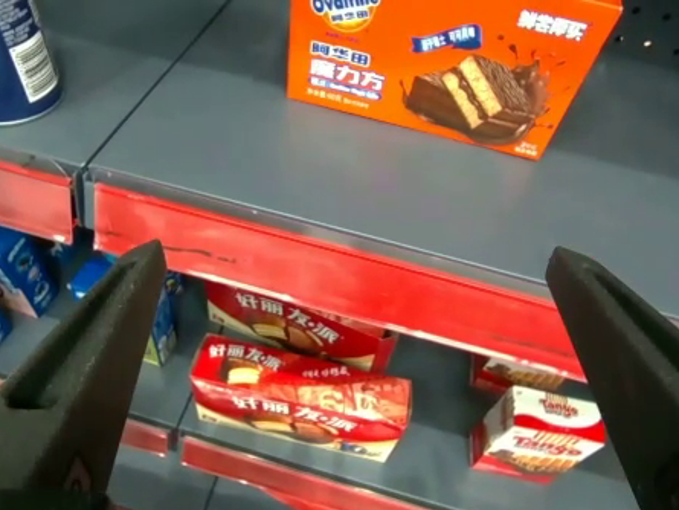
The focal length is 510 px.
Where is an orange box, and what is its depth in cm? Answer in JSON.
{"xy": [464, 69], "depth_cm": 29.4}
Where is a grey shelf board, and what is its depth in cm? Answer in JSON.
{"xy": [667, 191], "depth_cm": 33.6}
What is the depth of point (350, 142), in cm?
32.0
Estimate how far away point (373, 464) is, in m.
0.599
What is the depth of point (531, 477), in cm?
60.4
